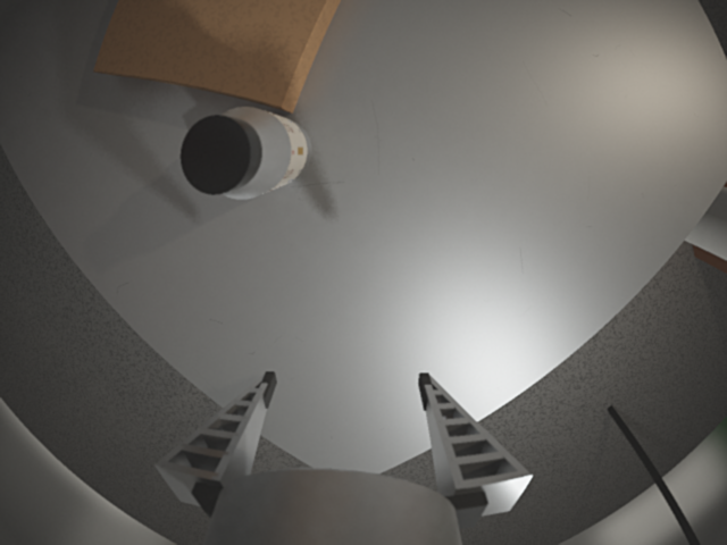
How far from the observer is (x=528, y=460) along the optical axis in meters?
1.449

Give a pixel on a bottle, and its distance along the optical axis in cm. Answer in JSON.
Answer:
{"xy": [244, 153], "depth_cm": 10.2}

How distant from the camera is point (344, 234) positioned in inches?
7.96

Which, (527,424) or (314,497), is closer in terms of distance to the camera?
(314,497)

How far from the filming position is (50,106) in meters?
0.158

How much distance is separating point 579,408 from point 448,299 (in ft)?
5.490

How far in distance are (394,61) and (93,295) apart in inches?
63.39

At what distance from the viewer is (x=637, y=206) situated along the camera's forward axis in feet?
0.608

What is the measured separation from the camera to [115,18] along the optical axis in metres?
0.120

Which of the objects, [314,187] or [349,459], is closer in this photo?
[314,187]

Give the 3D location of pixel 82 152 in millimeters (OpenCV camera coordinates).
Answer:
(-233, -99, 177)

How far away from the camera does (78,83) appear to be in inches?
6.09

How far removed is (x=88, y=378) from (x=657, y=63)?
7.795 feet

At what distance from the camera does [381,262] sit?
8.22 inches

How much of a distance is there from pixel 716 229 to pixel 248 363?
53.0cm

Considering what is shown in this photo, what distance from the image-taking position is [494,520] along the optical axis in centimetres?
176.7

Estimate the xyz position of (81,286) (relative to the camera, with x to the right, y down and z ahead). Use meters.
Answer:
(-1.344, 0.068, 1.097)

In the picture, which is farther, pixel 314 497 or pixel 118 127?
pixel 118 127
